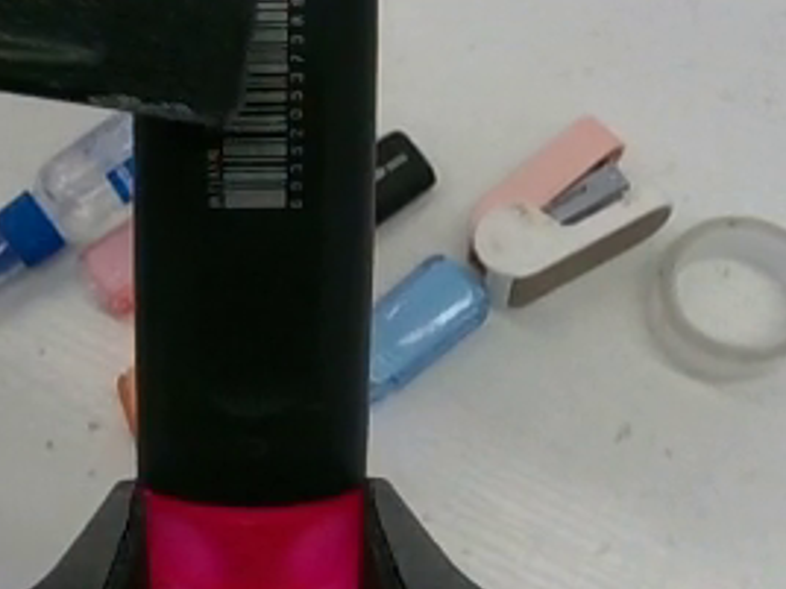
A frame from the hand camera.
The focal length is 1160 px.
Does the blue-capped small bottle located at [27, 215] fall short of being as far from the camera as the black-bodied pink highlighter located at [250, 288]?
=> no
If the blue highlighter located at [423, 326] slides left in the image, does the sideways gap between it and the black-bodied pink highlighter located at [250, 288] get smaller?
=> yes
Trimming a strip off just one side edge, which side, left or right, would you crop to cut out the small pink stapler located at [570, 215] but keep the black-bodied pink highlighter located at [250, 288]?
=> right
Panning which way, left or right, would be sensible if you want the small pink stapler located at [570, 215] centred in the shot?
=> right
Would it be wrong to deny that the blue-capped small bottle located at [27, 215] is to the right of the blue highlighter located at [423, 326], from the camera's perspective?
=> no
Sorting the blue highlighter located at [423, 326] and the blue-capped small bottle located at [27, 215] by pixel row counted from the top, largest first, which ends up first in the list: the blue highlighter located at [423, 326] or the blue-capped small bottle located at [27, 215]?
=> the blue highlighter
